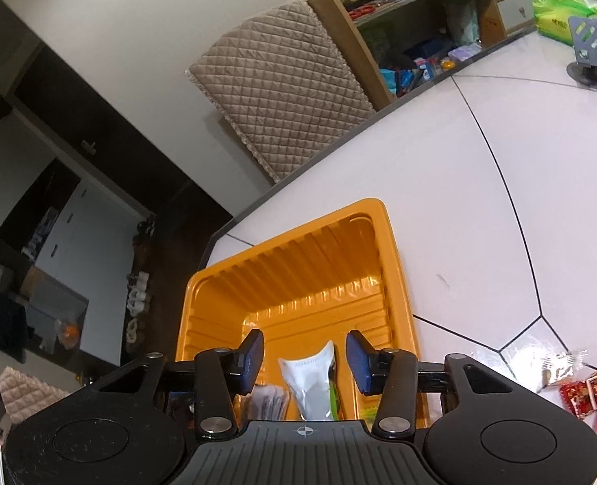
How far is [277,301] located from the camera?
1.016 feet

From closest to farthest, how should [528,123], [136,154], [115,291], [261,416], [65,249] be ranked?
[261,416]
[528,123]
[65,249]
[115,291]
[136,154]

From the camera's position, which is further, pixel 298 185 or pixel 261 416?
pixel 298 185

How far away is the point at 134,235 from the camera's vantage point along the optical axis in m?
2.564

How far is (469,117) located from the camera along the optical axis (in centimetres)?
31.9

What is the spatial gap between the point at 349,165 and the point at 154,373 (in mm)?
359

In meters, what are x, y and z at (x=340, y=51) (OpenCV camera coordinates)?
(0.130, -0.619, 0.832)

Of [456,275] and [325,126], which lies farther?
[325,126]

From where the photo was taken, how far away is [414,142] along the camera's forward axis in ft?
1.141

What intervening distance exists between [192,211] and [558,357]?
8.046 ft

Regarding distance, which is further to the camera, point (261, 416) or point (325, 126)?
point (325, 126)

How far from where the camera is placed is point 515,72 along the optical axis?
1.038ft

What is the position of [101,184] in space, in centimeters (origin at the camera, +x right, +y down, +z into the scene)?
(-186.7, -58.1, 241.5)

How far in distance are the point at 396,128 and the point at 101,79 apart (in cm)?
109.5

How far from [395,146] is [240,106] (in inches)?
26.58

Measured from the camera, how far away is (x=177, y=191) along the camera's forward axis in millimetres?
2781

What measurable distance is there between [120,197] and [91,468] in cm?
309.8

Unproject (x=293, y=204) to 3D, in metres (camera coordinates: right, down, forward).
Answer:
(-0.006, -0.051, 0.405)

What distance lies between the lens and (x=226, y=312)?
1.033 feet

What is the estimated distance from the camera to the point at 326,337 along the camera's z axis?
0.263m

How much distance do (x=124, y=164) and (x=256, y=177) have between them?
74.96 inches

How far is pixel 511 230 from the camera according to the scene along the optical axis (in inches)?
8.61

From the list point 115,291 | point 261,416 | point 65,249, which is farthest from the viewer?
point 115,291
